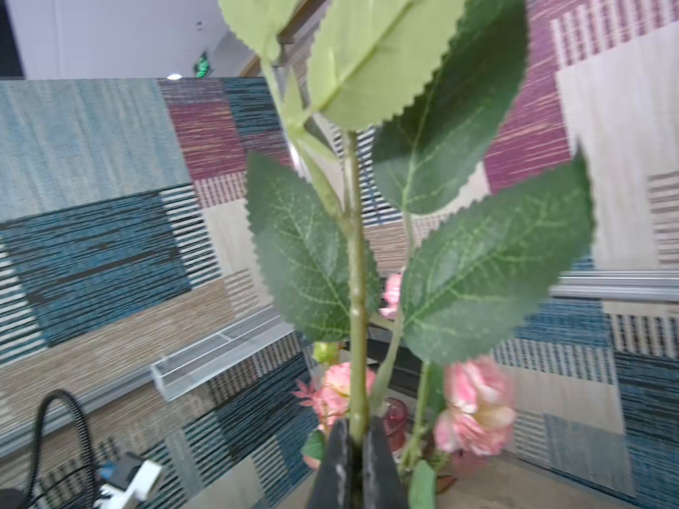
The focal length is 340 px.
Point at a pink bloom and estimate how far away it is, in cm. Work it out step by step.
Position in the image: (473, 425)
Edges: (446, 399), (514, 413)
Size in the image = √((514 - 446)² + (413 - 399)²) = 69 px
Real size ≈ 4.7 cm
Depth = focal length × real size / size in the image = 340 × 4.7 / 69 = 23.2 cm
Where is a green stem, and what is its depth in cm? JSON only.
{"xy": [352, 167], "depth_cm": 8.5}
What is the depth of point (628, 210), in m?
0.46
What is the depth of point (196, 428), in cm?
74.9
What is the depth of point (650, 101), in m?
0.41
